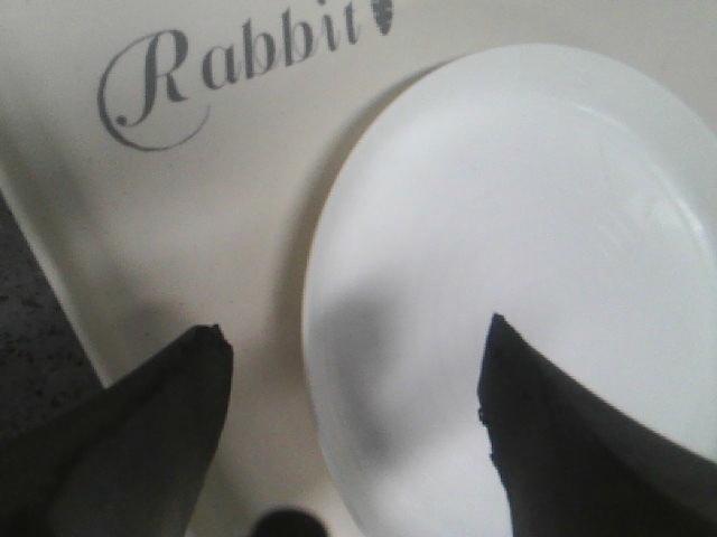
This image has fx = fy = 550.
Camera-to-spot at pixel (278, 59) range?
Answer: 172 mm
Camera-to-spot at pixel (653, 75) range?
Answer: 231 mm
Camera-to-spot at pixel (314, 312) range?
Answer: 148 mm
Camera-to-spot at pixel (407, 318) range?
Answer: 172 mm
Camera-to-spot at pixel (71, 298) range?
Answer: 138 mm
